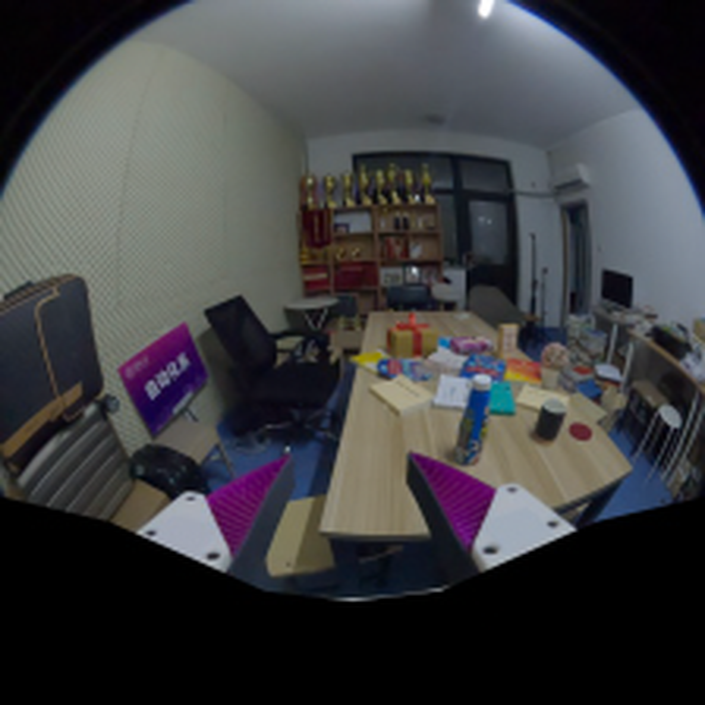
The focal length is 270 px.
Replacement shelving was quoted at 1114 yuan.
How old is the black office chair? Can't tell from the photo
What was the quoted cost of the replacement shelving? 1114 yuan
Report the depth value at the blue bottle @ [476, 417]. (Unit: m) 0.54 m
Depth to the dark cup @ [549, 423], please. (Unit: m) 0.56 m
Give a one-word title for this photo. Workroom
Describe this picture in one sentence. A gripper with purple-lined jaws faces a cluttered wooden table in a room with office chairs, a purple sign and shelves topped with gold trophies.
